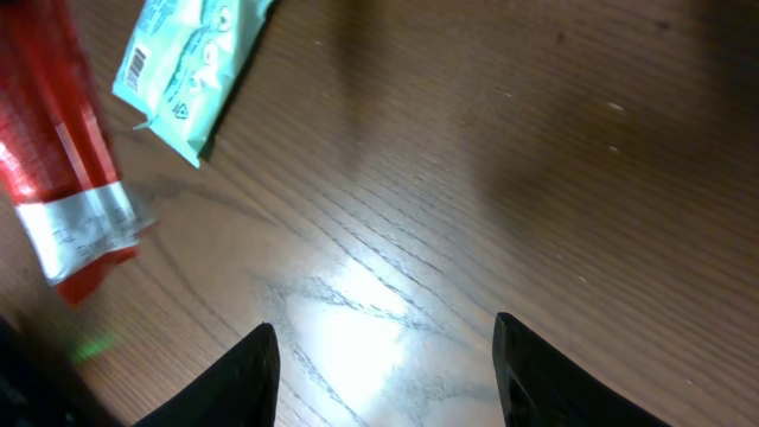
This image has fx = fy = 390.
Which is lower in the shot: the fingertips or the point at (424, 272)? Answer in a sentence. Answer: In the shot, the fingertips appear lower than the point at (424, 272).
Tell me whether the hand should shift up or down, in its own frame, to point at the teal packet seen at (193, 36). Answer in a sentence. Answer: In gripper coordinates, the vertical direction toward the teal packet seen at (193, 36) is up.
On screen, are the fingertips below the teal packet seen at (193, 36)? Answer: Yes.
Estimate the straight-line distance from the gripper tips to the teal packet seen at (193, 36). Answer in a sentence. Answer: Distance from the claw tips to the teal packet is estimated at 191 millimetres.
